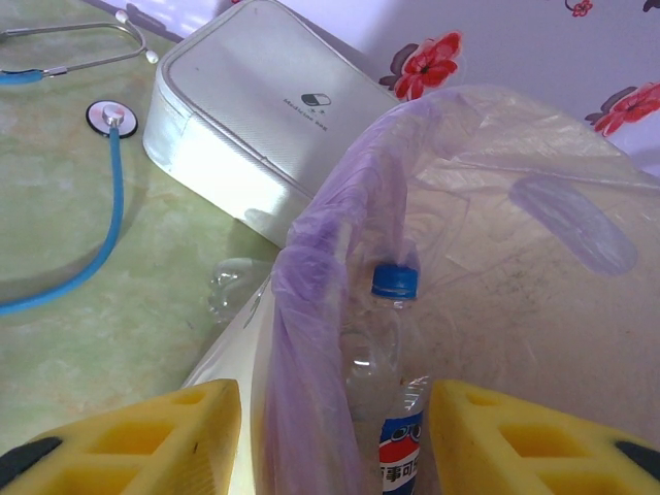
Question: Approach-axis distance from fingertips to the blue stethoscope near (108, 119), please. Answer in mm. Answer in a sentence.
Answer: The forward distance from the fingertips along the gripper's axis to the blue stethoscope near (108, 119) is 331 millimetres.

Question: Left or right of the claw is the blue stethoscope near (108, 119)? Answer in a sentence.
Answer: The side of the gripper that the blue stethoscope near (108, 119) is on is the left.

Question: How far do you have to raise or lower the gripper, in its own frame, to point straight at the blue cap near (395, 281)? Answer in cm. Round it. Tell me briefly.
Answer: It's 8 centimetres down.

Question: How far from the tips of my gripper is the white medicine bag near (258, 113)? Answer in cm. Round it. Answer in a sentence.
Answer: The white medicine bag near (258, 113) sits 33 centimetres from the gripper's fingertips.

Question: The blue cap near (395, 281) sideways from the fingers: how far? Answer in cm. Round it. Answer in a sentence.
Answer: The horizontal offset in the image from the tool tip to the blue cap near (395, 281) is 4 centimetres to the right.

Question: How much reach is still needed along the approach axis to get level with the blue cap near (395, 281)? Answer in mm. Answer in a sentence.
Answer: Measured along the approach axis, the fingertips are short of the blue cap near (395, 281) by 159 millimetres.

